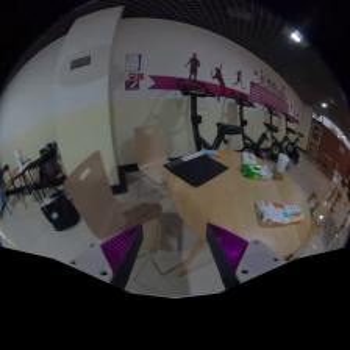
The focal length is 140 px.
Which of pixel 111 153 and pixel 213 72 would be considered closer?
pixel 111 153

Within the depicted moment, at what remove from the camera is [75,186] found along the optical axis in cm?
58.5

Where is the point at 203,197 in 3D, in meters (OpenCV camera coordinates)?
(0.123, 0.099, 0.575)

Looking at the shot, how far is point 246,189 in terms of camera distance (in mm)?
629

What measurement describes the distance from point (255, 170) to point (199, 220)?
0.51 m

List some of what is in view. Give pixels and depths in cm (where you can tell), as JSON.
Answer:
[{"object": "pale wall", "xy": [86, 78], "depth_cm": 88.3}, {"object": "wooden table", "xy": [211, 196], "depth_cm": 58.4}, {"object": "ceiling light", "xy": [294, 35]}]

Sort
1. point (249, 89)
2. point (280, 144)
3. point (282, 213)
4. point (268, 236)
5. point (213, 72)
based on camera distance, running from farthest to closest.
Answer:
point (280, 144)
point (249, 89)
point (213, 72)
point (282, 213)
point (268, 236)

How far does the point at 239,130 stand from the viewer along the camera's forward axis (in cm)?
129.4

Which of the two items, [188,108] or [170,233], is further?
[188,108]

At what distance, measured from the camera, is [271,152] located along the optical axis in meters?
2.96

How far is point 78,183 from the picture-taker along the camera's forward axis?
0.61m

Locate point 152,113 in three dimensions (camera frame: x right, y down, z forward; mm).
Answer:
(-347, -931, 1920)

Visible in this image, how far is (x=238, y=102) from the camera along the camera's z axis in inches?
77.98

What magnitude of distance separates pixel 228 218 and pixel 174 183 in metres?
0.30

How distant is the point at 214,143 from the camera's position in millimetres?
1545

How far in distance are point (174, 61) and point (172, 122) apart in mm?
1049

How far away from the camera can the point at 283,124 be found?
3262 millimetres

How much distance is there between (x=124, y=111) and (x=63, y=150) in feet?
3.35
